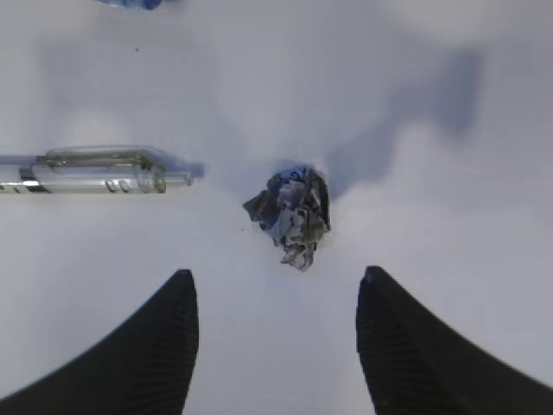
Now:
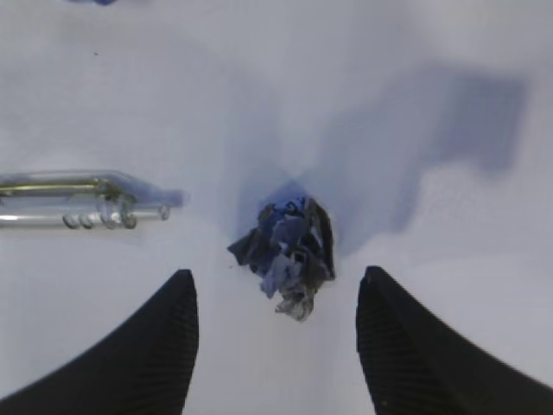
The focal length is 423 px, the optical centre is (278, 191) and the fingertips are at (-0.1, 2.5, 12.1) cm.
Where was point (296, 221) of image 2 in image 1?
[298, 185]
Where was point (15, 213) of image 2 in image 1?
[66, 179]
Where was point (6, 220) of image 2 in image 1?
[57, 186]
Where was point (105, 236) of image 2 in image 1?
[138, 202]
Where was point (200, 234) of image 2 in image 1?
[219, 199]
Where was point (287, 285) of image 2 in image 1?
[291, 234]
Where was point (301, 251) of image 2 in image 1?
[302, 208]
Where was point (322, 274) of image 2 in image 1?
[320, 227]
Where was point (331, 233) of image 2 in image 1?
[327, 195]
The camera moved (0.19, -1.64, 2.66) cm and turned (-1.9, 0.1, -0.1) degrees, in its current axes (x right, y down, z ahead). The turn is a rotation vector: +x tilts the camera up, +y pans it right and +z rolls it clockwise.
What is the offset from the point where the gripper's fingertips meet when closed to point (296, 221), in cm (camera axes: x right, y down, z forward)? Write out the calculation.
In image 1: (298, 185)
Lens distortion: small
Corrected for the turn = (298, 185) rotated by (1.9, -0.1, 0.1) degrees = (297, 171)
Parallax in y = 171 - 221 = -50 px
Pixels from centre = 171 - 191 = -20 px
Depth = (focal length · move down - pixels from centre · move ahead) / parallax = (423 · (-1.64) - (-20) · 2.66) / (-50) = (-693.72 - (-53.2)) / (-50) = -640.52 / (-50) = 12.8 cm
Right of the camera = (x - centre x) · depth / focal length = (296 - 278) · 12.8 / 423 = 0.5 cm
Down from the camera = (y - centre y) · depth / focal length = (221 - 191) · 12.8 / 423 = 0.9 cm
Offset = (right, down, depth) - fingertips = (0.5, 0.9, 12.8) - (-0.1, 2.5, 12.1) = (0.6, -1.6, 0.7) cm
Would closing now pinch that exact spot? maybe
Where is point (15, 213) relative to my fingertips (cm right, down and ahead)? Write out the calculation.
In image 1: (66, 179)
Lens distortion: small
Corrected for the turn = (66, 179) rotated by (1.9, -0.1, 0.1) degrees = (65, 165)
Parallax in x = 65 - 15 = 50 px
Pixels from centre = 65 - 278 = -213 px
Depth = (focal length · move right - pixels from centre · move ahead) / parallax = (423 · 0.19 - (-213) · 2.66) / 50 = (80.37 - (-566.58)) / 50 = 646.95 / 50 = 12.9 cm
Right of the camera = (x - centre x) · depth / focal length = (15 - 278) · 12.9 / 423 = -8.0 cm
Down from the camera = (y - centre y) · depth / focal length = (213 - 191) · 12.9 / 423 = 0.7 cm
Offset = (right, down, depth) - fingertips = (-8.0, 0.7, 12.9) - (-0.1, 2.5, 12.1) = (-7.9, -1.8, 0.8) cm
Would closing now pinch that exact spot? no
